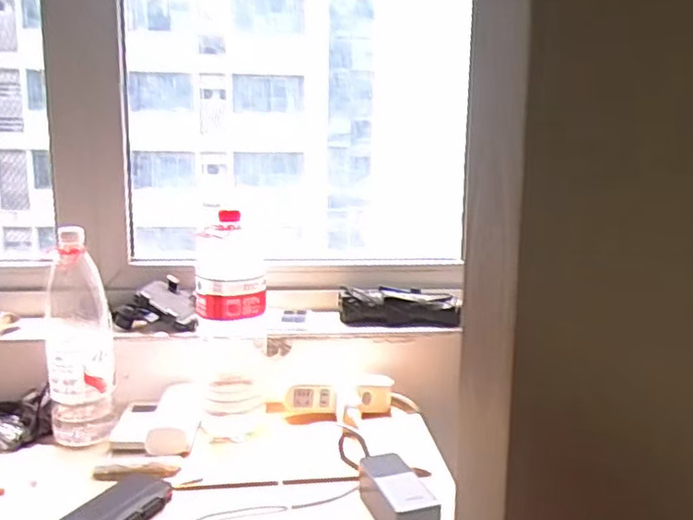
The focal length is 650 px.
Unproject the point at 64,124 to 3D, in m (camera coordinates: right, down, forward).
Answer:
(-0.484, -0.233, 1.106)

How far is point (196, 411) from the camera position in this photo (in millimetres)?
1019

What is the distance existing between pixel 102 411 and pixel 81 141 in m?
0.472

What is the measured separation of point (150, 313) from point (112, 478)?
11.65 inches

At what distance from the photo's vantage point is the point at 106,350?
3.137ft

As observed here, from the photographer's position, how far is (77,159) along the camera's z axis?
1.115 metres

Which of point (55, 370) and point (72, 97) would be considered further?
point (72, 97)

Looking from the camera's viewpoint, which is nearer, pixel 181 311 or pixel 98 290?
pixel 98 290

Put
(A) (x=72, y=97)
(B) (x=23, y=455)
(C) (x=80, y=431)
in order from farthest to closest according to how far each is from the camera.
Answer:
1. (A) (x=72, y=97)
2. (C) (x=80, y=431)
3. (B) (x=23, y=455)

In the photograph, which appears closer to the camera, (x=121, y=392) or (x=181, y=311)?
(x=121, y=392)

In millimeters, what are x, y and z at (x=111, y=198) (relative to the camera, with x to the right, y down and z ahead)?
(-418, -109, 1147)

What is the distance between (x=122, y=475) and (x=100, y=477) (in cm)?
3.4

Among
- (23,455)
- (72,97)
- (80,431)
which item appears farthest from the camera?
(72,97)

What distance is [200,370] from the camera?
41.82 inches

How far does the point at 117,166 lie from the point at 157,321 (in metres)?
0.309

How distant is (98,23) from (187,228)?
388 mm

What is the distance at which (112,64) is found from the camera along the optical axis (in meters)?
1.169

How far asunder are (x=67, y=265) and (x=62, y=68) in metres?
0.354

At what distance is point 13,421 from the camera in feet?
3.233

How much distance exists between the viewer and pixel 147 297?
3.429 feet

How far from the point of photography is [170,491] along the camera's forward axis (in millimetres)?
793

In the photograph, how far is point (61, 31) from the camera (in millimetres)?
1074

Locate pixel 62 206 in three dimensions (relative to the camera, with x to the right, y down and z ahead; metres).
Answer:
(-0.483, -0.092, 1.097)
